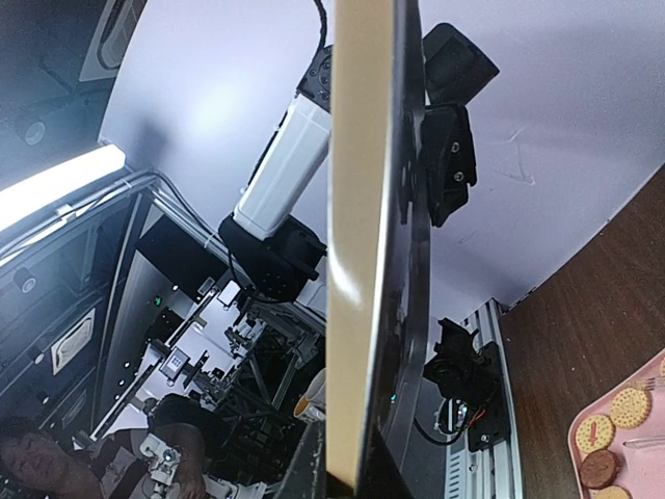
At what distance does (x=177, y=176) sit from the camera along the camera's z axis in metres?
0.703

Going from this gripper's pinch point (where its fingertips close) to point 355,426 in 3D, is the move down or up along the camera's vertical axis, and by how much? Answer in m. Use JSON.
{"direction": "up", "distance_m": 0.020}

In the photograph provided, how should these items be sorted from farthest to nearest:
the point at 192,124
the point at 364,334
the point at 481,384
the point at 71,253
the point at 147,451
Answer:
the point at 71,253 → the point at 147,451 → the point at 192,124 → the point at 481,384 → the point at 364,334

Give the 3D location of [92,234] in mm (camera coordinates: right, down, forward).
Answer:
(-2862, -148, 3444)

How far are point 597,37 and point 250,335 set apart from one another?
12.478ft

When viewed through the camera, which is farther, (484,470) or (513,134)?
(513,134)

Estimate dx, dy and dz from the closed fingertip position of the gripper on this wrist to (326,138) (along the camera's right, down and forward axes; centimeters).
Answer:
(-1.2, -15.9, 23.7)

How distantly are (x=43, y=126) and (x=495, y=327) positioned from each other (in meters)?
2.522

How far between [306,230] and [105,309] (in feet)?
16.106

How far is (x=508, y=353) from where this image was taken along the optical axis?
518mm

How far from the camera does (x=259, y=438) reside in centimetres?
280.7

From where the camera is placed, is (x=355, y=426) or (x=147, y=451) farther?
(x=147, y=451)

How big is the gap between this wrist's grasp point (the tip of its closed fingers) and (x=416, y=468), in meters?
0.531

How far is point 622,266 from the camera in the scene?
39.3 cm

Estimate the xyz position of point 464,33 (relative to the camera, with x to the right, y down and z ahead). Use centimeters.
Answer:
(19.6, -32.9, 45.2)

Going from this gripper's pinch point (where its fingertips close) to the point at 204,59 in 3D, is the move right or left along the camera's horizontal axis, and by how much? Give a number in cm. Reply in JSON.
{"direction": "left", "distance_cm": 25.3}

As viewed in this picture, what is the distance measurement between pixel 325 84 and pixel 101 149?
508 millimetres

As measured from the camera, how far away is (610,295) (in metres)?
0.388

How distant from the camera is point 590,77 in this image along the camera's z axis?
424mm

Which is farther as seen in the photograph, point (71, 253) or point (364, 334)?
point (71, 253)

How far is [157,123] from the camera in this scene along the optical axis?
654mm

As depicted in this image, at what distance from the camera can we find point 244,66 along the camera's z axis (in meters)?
0.560

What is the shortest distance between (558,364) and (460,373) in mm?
144

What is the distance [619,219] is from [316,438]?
0.598m

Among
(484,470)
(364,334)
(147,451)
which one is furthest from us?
(147,451)

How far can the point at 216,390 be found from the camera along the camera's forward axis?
3.121 m

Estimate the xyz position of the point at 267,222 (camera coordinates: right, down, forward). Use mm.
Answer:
(-81, -28, 402)
